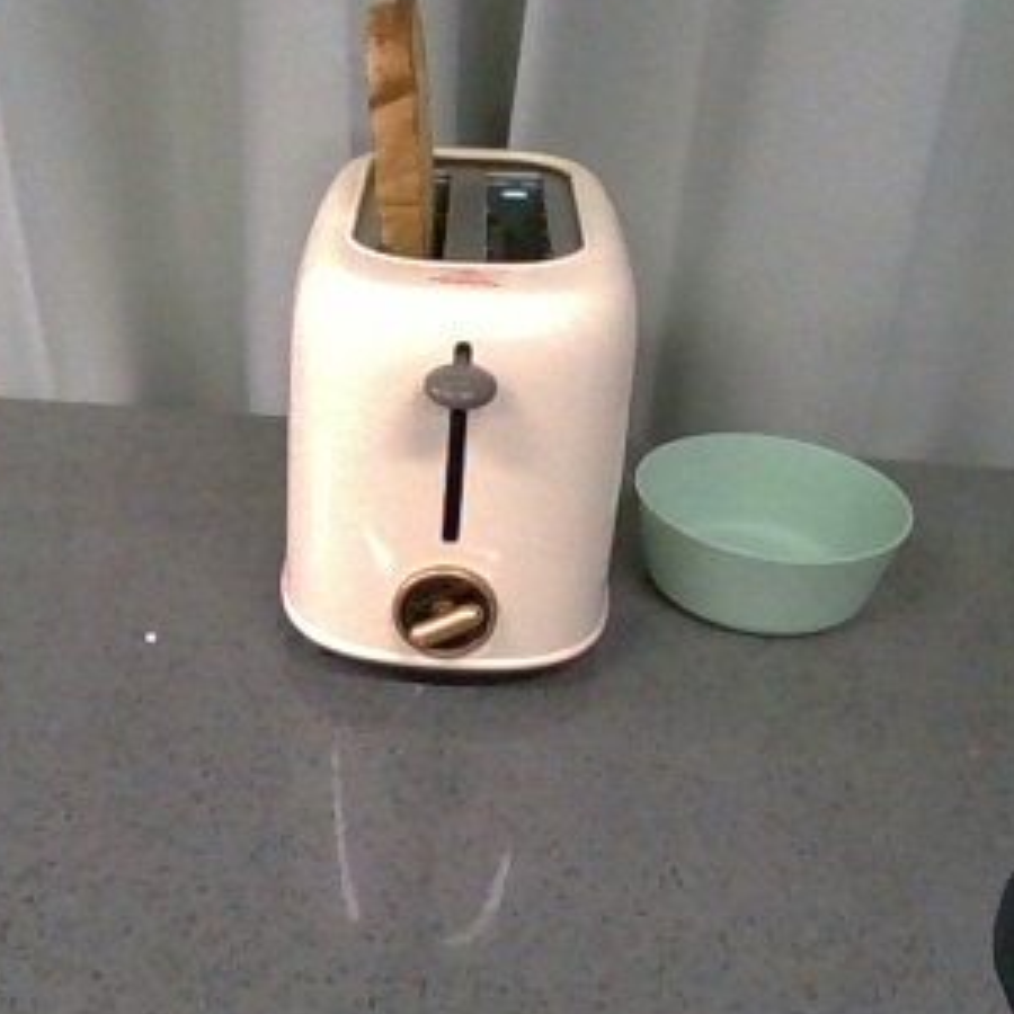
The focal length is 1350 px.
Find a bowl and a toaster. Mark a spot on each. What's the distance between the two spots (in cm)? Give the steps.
Bowl: at (775, 525), depth ~ 65.6 cm
Toaster: at (454, 420), depth ~ 47.2 cm
Difference in the image plane ~ 17.5 cm
Depth difference = 65.6 - 47.2 = 18.4 cm
Total distance = sqrt(difference in the image plane**2 + depth difference**2) = sqrt(17.5**2 + 18.4**2) = 25.4 cm
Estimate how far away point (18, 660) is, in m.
0.561
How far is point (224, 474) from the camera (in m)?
0.712
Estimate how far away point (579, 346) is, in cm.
46.6
